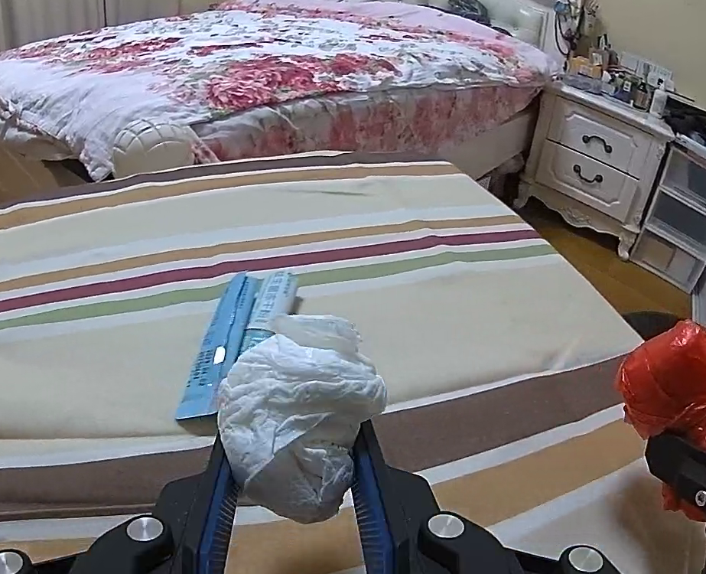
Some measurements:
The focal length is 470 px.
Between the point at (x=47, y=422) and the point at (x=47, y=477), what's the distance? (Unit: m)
0.029m.
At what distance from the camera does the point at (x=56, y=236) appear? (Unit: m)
0.276m.
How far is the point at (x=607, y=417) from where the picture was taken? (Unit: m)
0.201m.
